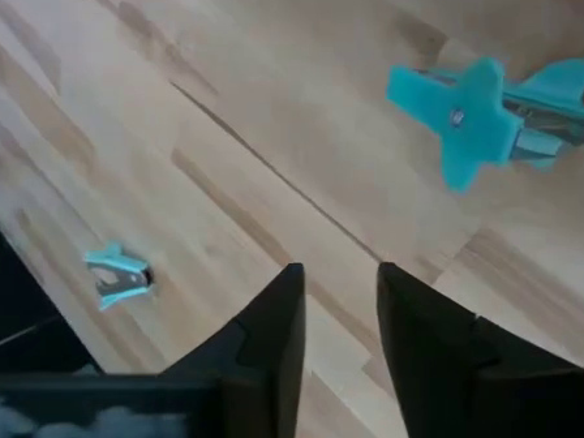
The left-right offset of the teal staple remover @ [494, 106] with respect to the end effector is 3.1 centimeters right.
